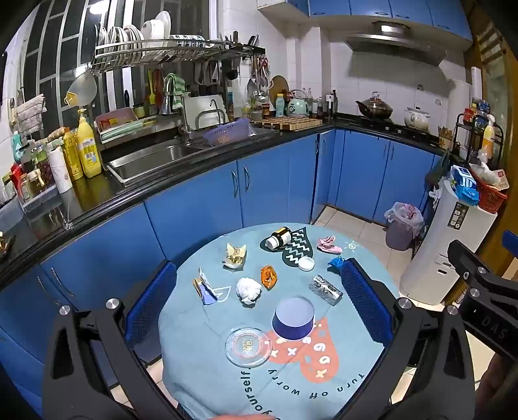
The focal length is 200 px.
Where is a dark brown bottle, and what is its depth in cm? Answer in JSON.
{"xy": [280, 237], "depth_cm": 52.3}
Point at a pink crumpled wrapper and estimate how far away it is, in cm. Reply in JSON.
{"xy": [329, 245], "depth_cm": 50.9}
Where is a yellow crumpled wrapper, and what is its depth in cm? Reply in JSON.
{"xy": [235, 255], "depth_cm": 48.3}
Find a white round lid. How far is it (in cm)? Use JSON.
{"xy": [306, 263], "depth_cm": 47.4}
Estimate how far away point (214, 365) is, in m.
0.27
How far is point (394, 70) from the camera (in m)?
1.22
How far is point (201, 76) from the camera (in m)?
0.98
